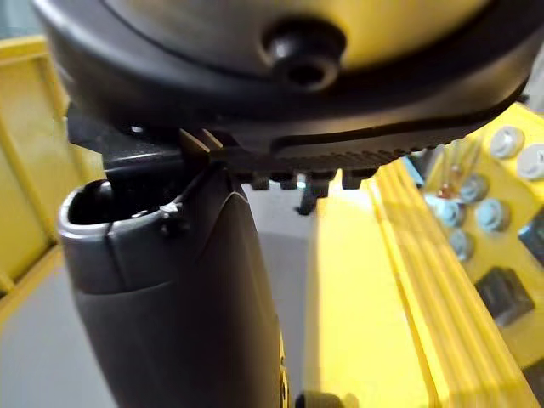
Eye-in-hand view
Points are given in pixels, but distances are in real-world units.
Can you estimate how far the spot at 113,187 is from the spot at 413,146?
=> 7.8cm.
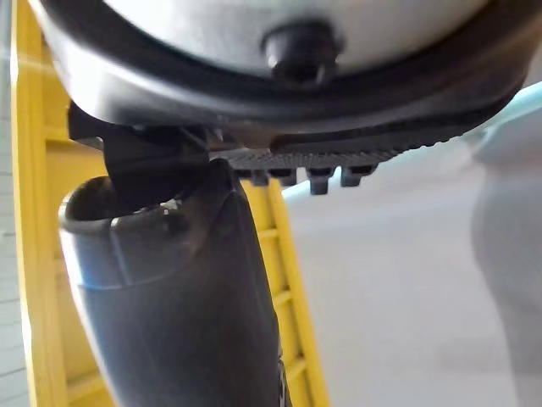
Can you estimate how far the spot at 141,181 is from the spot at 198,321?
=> 3.5cm.
